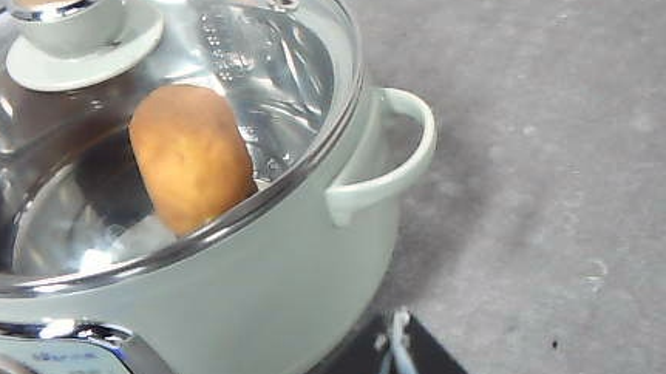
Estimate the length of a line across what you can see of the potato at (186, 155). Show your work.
Real span ≈ 5.2 cm
Edge pixels: (141, 173), (239, 135)
Span in pixels = √((239 − 141)² + (173 − 135)²) = 105 px
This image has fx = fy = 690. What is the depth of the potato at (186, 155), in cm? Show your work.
Distance from the camera = focal length × real span / span in pixels = 690 × 5.2 / 105 = 34.2 cm
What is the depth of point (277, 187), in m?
0.28
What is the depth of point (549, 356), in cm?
36.4
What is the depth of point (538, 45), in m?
0.55
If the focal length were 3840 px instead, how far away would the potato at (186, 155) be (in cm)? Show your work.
Distance from the camera = focal length × real span / span in pixels = 3840 × 5.2 / 105 = 190.2 cm
